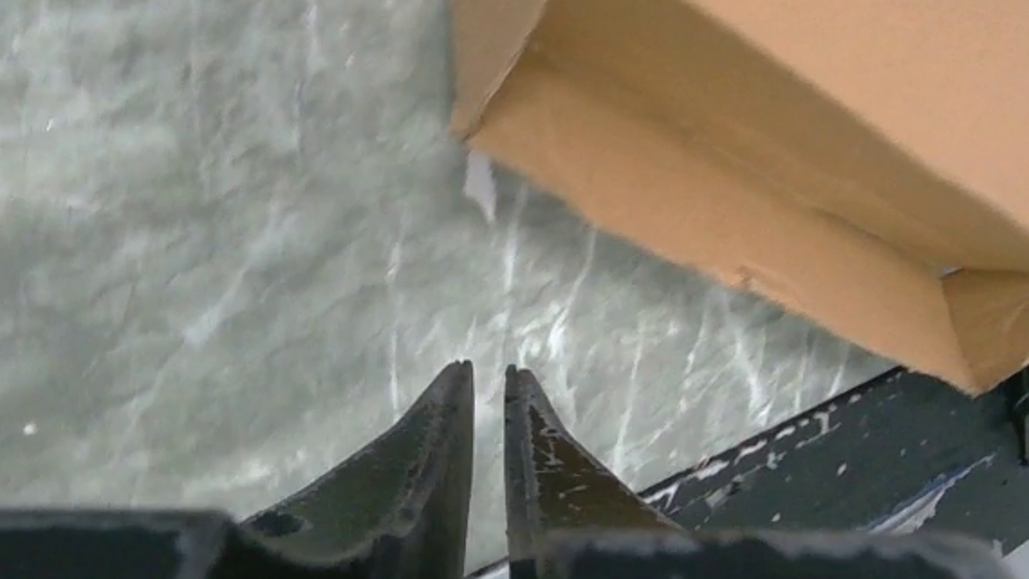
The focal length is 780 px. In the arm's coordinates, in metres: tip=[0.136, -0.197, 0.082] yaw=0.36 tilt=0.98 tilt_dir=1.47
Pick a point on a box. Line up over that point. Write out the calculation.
Box: at (802, 51)
Spot straight below the gripper: (352, 342)
Error right in the image ≈ 0.097 m
Error up in the image ≈ 0.078 m
Image right, in the arm's axes = (cos(yaw), sin(yaw)) = (cos(0.36), sin(0.36)) = (0.936, 0.352)
Image up, in the arm's axes = (-sin(yaw), cos(yaw)) = (-0.352, 0.936)
Move = error right × image right + error up × image up = 0.097 × (0.936, 0.352) + 0.078 × (-0.352, 0.936) = (0.063, 0.107) m
Target = tip + move = (0.136, -0.197) + (0.063, 0.107) = (0.199, -0.090) m
Length of the move = √(0.063² + 0.107²) = 0.124 m
Lined up before moving (within 0.02 m)? 0.124 ≥ 0.02, so no
